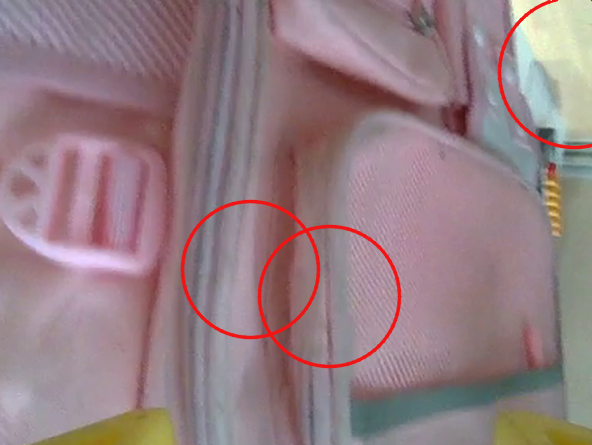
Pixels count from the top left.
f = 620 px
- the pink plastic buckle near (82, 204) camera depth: 16.2 centimetres.
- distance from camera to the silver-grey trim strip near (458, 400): 21.9 centimetres.
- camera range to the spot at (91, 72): 15.7 centimetres.
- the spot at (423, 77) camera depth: 22.6 centimetres.
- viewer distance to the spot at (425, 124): 20.9 centimetres.
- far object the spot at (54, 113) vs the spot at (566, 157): The spot at (566, 157).
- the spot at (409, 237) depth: 20.2 centimetres.
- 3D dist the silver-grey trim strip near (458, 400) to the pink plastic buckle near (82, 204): 14.4 centimetres.
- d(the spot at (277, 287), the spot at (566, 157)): 78.4 centimetres.
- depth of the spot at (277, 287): 17.7 centimetres.
